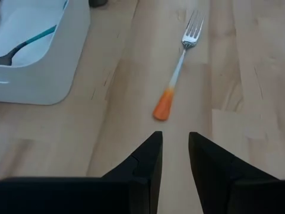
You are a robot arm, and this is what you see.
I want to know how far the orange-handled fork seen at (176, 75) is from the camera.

27.9 cm

